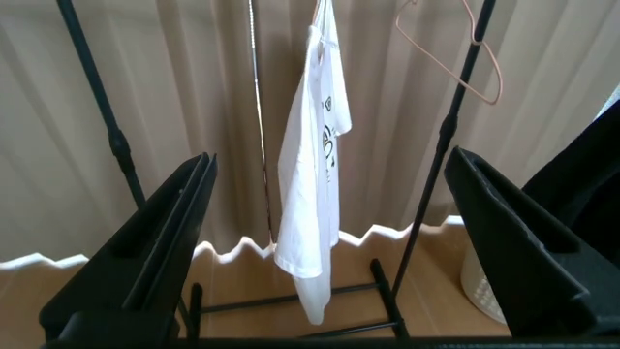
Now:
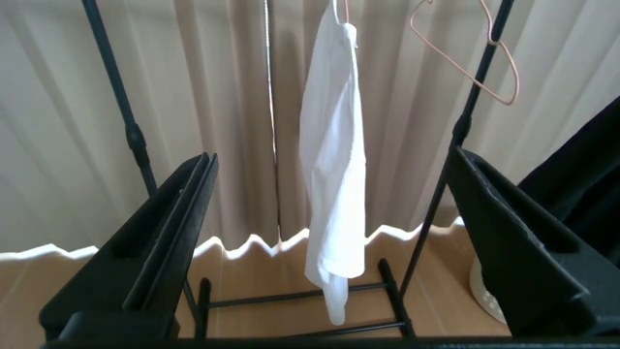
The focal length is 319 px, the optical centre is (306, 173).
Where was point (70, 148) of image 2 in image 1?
[54, 155]
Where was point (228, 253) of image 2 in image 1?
[219, 257]
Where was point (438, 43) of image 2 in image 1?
[424, 43]
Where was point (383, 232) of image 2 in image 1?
[375, 231]
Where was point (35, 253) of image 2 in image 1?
[20, 262]
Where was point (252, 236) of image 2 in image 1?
[243, 238]
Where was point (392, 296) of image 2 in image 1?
[385, 296]
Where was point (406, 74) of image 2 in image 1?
[393, 74]
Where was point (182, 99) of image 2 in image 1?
[168, 103]
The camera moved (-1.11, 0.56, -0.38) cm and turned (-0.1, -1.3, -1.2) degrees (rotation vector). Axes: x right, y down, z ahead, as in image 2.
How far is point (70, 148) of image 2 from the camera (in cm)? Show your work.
Match in image 1: (54, 155)
Lens distortion: small
With the camera's turn undone = (54, 155) rotated by (0.1, 1.3, 1.2) degrees = (66, 150)
Disparity in x = 66 - 70 = -4 px, too small to triangulate
Estimated depth ≈ 104.1 cm
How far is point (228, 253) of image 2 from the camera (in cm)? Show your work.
Match in image 1: (219, 257)
Lens distortion: small
With the camera's turn undone = (219, 257) rotated by (0.1, 1.3, 1.2) degrees = (225, 254)
Disparity in x = 225 - 228 = -3 px, too small to triangulate
Estimated depth ≈ 141.4 cm
